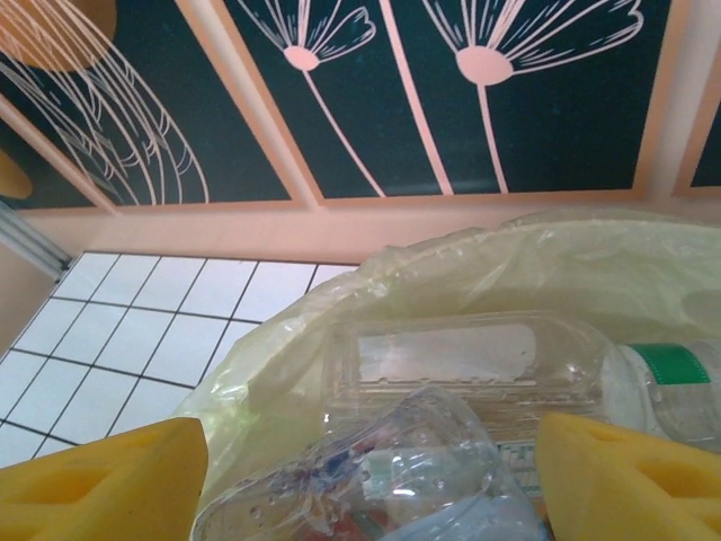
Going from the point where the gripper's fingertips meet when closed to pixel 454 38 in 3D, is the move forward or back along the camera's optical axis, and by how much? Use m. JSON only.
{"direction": "forward", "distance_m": 0.232}

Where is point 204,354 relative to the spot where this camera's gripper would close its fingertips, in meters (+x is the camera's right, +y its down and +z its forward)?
(-0.206, 0.069, 0.488)

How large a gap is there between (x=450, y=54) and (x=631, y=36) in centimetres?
12.0

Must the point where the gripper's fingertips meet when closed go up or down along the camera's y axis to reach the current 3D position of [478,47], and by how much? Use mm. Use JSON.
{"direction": "up", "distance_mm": 202}

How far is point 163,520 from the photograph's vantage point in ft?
0.248

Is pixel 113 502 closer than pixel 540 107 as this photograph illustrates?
Yes

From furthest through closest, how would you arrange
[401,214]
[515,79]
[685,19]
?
[401,214]
[515,79]
[685,19]

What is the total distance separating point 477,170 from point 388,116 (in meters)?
0.099

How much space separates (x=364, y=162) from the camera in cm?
45.0

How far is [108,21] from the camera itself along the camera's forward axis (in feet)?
1.288

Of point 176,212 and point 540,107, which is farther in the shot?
point 176,212

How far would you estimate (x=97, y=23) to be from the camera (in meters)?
0.397

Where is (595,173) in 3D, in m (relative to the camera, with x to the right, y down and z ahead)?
(0.206, -0.089, 0.386)

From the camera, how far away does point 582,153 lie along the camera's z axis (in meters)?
0.375

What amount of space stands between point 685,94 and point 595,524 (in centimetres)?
35.3

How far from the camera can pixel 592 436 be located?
0.077m

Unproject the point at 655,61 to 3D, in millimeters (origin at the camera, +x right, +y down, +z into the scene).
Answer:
(201, -146, 301)

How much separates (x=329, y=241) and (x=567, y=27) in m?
0.356

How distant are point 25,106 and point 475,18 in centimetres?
52.0

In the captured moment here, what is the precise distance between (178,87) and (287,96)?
116mm

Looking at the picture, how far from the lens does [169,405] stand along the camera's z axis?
0.550m

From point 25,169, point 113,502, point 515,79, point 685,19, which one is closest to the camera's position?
point 113,502

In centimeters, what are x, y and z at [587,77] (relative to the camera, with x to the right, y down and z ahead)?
(16.6, -14.5, 32.2)

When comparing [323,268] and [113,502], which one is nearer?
[113,502]

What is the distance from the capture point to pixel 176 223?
648mm

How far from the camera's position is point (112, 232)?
0.728 m

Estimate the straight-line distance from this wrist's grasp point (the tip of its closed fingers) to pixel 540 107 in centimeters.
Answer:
33.8
